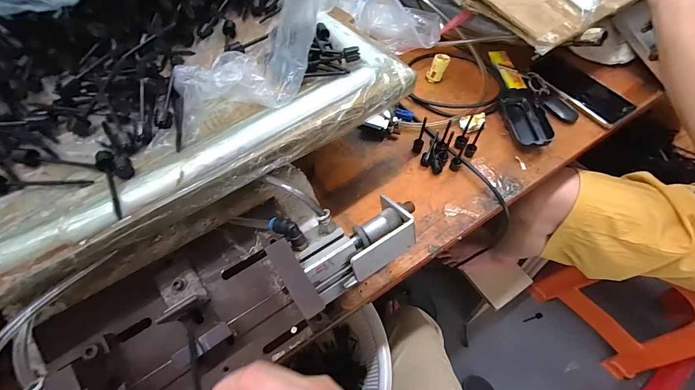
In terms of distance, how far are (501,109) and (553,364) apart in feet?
2.869

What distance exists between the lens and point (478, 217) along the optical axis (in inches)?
16.35

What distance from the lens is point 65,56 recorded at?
1.129 ft

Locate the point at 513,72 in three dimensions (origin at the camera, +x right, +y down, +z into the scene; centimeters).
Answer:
(28.2, -20.8, 54.8)

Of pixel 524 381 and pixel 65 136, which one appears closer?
pixel 65 136

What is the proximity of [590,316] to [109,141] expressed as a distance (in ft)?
3.896

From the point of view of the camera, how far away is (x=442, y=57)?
0.525 meters

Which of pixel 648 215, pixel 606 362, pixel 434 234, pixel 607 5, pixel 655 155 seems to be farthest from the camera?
pixel 606 362

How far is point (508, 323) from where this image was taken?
1019 millimetres

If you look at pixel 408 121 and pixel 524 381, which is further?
pixel 524 381

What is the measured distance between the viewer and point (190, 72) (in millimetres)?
289

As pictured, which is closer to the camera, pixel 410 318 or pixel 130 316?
pixel 130 316

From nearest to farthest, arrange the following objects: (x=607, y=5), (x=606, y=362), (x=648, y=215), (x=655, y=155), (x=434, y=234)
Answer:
1. (x=434, y=234)
2. (x=607, y=5)
3. (x=648, y=215)
4. (x=655, y=155)
5. (x=606, y=362)

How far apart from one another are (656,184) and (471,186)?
0.373 meters

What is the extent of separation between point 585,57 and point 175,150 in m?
0.690

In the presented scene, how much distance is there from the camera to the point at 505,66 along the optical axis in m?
0.558

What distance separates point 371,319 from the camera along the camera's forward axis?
20.22 inches

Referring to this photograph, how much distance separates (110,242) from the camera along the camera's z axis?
254 mm

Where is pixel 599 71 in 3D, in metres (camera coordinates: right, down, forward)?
(0.449, -0.221, 0.575)

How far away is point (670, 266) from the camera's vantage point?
53.4 centimetres

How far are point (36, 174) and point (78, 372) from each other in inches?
6.73

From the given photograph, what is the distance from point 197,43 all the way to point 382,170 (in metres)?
0.277

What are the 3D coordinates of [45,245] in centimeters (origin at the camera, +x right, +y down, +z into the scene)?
(-21.7, 3.6, 23.2)
